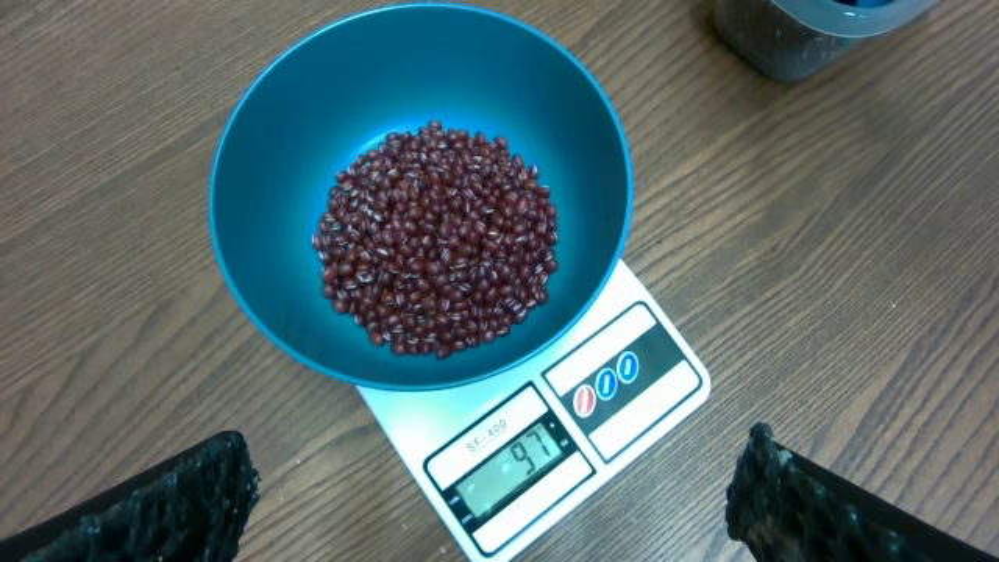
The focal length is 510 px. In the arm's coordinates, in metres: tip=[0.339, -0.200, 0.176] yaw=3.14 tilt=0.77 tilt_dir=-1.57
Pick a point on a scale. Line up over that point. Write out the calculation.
Scale: pixel (511, 442)
Going straight down, the gripper lands at: (496, 453)
Gap right in the picture ≈ 0.007 m
Gap up in the picture ≈ 0.005 m
Picture right, in the arm's axes = (cos(yaw), sin(yaw)) = (cos(3.14), sin(3.14)) = (-1.000, 0.002)
Picture up, in the arm's axes = (-sin(yaw), cos(yaw)) = (-0.002, -1.000)
Move = gap right · picture right + gap up · picture up = 0.007 · (-1.000, 0.002) + 0.005 · (-0.002, -1.000) = (-0.007, -0.005) m
Goal = tip + move = (0.339, -0.200) + (-0.007, -0.005) = (0.332, -0.205) m
Distance to move = √((-0.007)² + (-0.005)²) = 0.009 m
Lined up before moving (within 0.02 m)? 0.009 < 0.02, so yes
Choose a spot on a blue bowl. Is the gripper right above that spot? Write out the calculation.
Blue bowl: pixel (408, 64)
Going straight down, the gripper lands at: (496, 453)
Gap right in the picture ≈ -0.046 m
Gap up in the picture ≈ 0.179 m
Picture right, in the arm's axes = (cos(yaw), sin(yaw)) = (cos(3.14), sin(3.14)) = (-1.000, 0.002)
Picture up, in the arm's axes = (-sin(yaw), cos(yaw)) = (-0.002, -1.000)
Move = gap right · picture right + gap up · picture up = -0.046 · (-1.000, 0.002) + 0.179 · (-0.002, -1.000) = (0.046, -0.179) m
Goal = tip + move = (0.339, -0.200) + (0.046, -0.179) = (0.385, -0.379) m
Distance to move = √(0.046² + (-0.179)²) = 0.185 m
Lined up (within 0.02 m)? 0.185 ≥ 0.02, so no
